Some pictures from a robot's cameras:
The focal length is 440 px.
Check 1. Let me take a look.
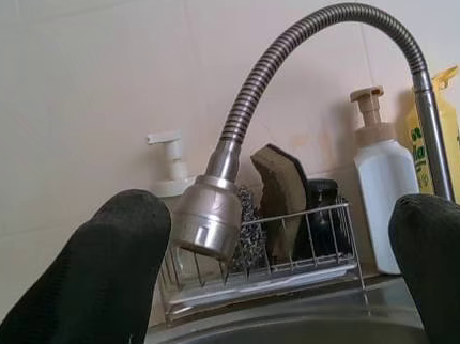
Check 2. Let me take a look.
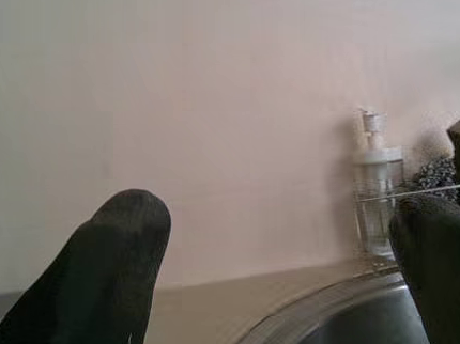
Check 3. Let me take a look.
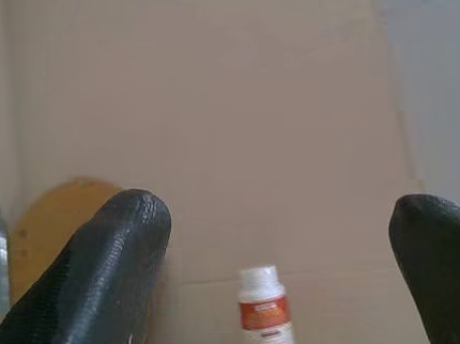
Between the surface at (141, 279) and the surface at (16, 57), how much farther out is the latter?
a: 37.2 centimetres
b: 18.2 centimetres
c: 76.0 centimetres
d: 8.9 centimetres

c

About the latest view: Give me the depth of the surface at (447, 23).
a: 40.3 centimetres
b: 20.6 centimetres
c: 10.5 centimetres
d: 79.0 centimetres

a

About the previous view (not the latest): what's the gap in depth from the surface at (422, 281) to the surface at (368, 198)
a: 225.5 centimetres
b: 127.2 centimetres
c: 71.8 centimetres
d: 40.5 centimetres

d

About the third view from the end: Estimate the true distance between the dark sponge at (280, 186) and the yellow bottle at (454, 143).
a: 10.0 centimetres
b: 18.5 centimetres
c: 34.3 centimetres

b

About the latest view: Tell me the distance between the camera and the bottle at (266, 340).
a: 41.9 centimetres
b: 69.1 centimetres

a

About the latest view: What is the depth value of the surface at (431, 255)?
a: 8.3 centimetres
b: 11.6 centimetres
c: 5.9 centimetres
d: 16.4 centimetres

a

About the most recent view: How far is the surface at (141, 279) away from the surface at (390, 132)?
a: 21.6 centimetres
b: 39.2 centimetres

b

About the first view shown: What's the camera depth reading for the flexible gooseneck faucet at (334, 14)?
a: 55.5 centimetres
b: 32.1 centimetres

b

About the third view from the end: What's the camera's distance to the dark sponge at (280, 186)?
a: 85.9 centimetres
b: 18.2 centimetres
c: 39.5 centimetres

c

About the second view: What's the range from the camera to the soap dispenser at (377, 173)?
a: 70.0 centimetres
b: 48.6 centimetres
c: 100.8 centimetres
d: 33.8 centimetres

b

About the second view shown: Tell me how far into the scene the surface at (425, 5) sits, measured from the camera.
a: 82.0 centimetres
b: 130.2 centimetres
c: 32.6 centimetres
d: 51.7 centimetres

d

